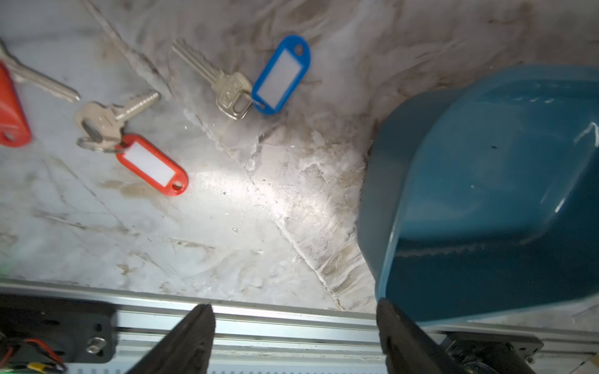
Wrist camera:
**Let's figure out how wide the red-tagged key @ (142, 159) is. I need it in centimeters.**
2.3

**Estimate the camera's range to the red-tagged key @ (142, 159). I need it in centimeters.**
14.4

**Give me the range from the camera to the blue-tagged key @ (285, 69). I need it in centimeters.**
13.5

